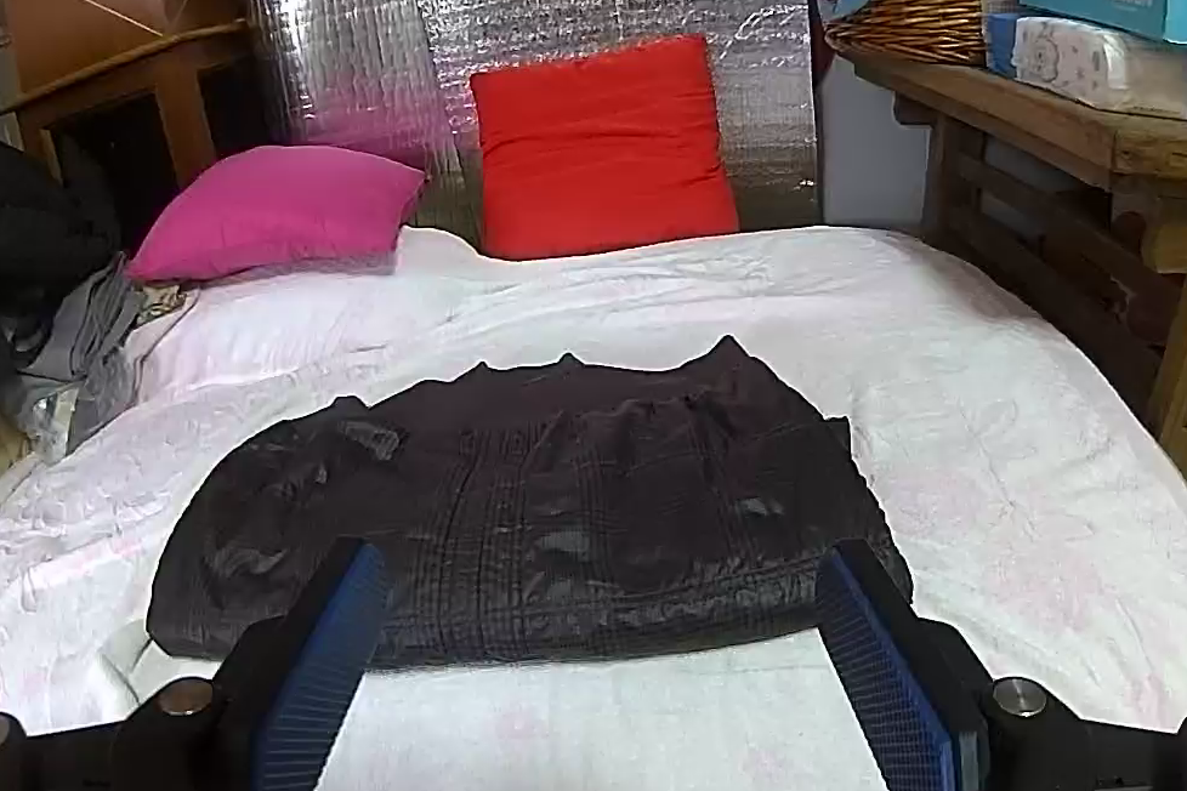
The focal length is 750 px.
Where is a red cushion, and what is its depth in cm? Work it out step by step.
Position in the image: (603, 154)
Endpoints: (482, 167), (717, 132)
Span in pixels = √((717 − 482)² + (167 − 132)²) = 238 px
True span ≈ 39.6 cm
Distance = focal length × true span / span in pixels = 750 × 39.6 / 238 = 124.8 cm
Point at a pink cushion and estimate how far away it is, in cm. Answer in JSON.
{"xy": [266, 204], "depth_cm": 94.6}
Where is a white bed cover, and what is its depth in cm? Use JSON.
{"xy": [1041, 521], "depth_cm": 48.1}
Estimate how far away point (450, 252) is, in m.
1.06
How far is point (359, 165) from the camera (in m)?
1.09
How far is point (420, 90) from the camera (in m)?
1.30
